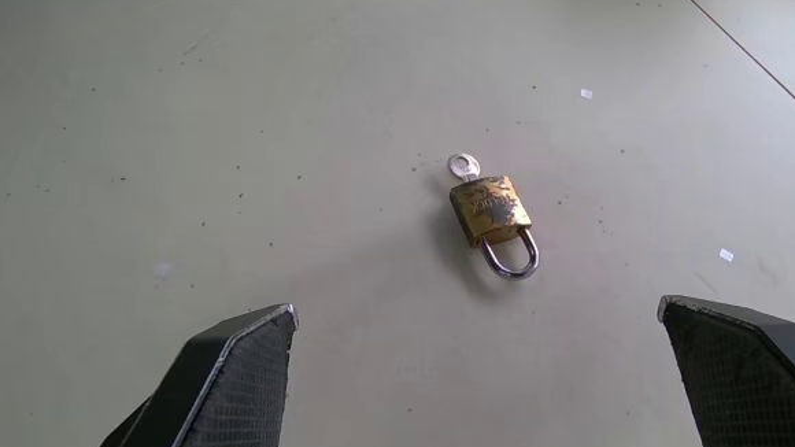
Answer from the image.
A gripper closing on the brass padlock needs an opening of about 0.021 m.
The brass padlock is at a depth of 0.182 m.
